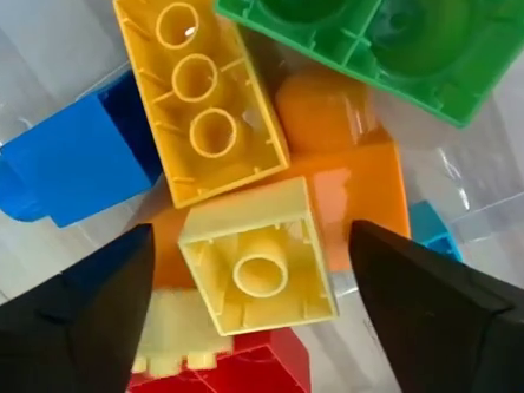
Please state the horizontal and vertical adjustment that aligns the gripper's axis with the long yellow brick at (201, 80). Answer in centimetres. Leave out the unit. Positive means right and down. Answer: -1.7, -4.4
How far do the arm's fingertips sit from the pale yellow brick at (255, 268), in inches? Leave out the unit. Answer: 0.5
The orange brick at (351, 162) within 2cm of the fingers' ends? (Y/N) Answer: N
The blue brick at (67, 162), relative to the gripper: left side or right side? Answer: left
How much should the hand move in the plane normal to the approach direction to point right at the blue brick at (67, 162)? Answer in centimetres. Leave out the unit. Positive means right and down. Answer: -5.6, -2.1
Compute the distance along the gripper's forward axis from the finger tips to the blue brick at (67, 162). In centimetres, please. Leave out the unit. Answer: 0.9
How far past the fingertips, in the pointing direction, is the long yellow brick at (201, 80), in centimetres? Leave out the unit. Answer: 1.1
